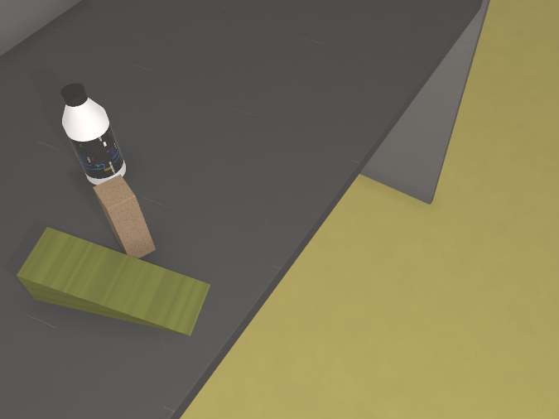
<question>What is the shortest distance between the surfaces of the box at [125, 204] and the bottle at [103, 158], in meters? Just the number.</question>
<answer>0.10</answer>
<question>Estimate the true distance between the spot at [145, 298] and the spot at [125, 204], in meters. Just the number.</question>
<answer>0.12</answer>
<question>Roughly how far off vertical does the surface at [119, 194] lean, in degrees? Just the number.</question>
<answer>90</answer>
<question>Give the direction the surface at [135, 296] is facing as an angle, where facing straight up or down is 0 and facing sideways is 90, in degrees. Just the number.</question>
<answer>16</answer>
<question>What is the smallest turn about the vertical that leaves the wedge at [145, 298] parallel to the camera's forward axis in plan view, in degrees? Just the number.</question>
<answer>72</answer>
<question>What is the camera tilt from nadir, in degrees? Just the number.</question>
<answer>38</answer>
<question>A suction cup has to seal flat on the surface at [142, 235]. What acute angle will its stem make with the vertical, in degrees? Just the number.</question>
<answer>90</answer>
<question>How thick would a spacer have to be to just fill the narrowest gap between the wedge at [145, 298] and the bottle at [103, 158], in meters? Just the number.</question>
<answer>0.12</answer>
